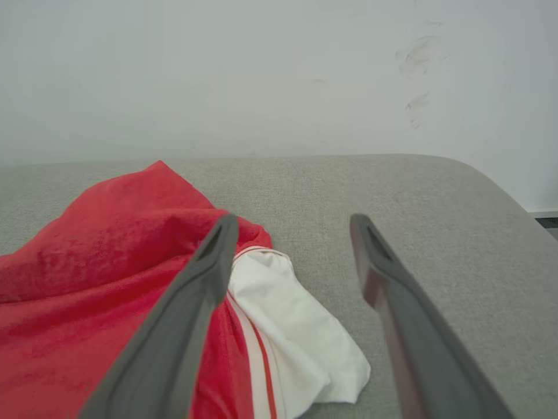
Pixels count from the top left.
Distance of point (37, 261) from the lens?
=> About 19.3 cm.
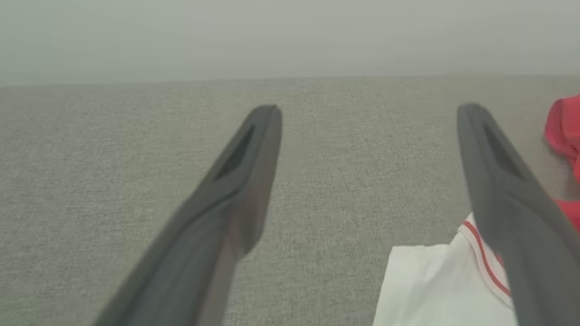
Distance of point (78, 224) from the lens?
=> About 29.7 cm.
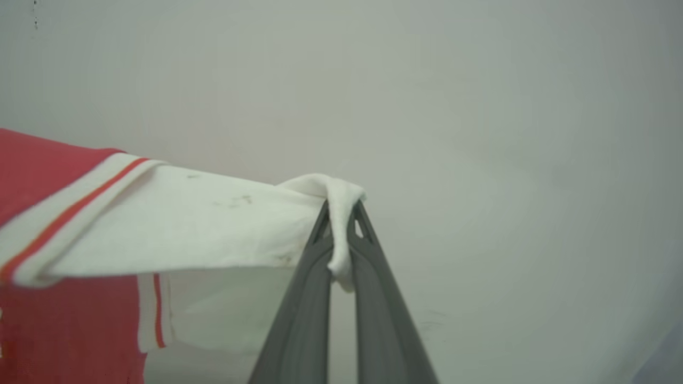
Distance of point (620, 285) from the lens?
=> About 47.3 cm.
